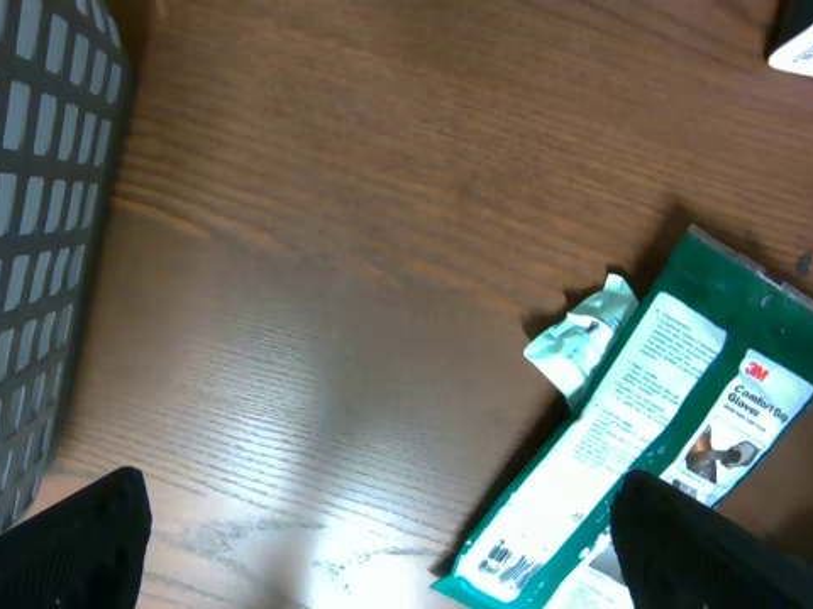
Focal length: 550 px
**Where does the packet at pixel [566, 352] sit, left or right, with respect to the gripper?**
Going by the photo, right.

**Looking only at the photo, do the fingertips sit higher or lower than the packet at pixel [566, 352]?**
In the photo, the fingertips appear lower than the packet at pixel [566, 352].

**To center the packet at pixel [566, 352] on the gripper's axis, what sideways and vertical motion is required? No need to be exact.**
Move 13 cm to the right and 11 cm down.

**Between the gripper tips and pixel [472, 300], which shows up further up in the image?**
In the image, pixel [472, 300] appears further up.

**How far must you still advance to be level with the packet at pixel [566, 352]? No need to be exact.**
About 24 cm, forward only.

